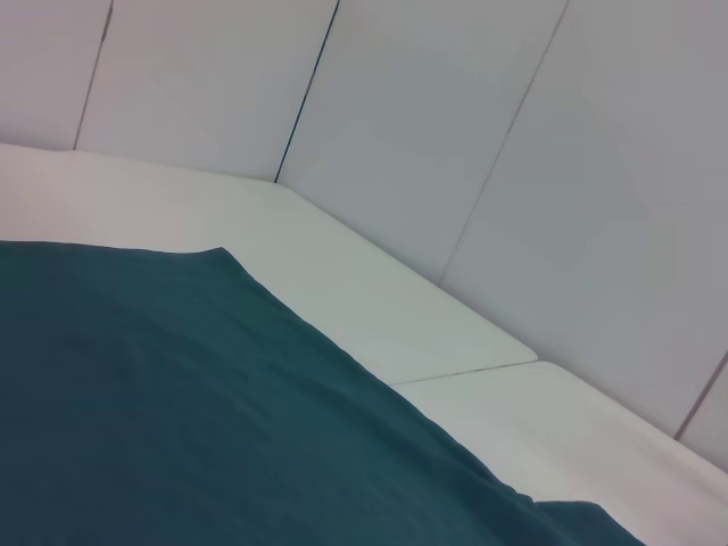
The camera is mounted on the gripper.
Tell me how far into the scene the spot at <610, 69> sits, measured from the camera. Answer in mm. 882 mm
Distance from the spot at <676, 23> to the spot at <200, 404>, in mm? 714 mm
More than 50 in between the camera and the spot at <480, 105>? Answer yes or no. No
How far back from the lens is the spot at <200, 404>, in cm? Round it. 50 cm
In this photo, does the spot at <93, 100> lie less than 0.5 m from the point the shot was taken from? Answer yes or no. No
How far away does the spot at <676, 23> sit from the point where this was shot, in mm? 833 mm
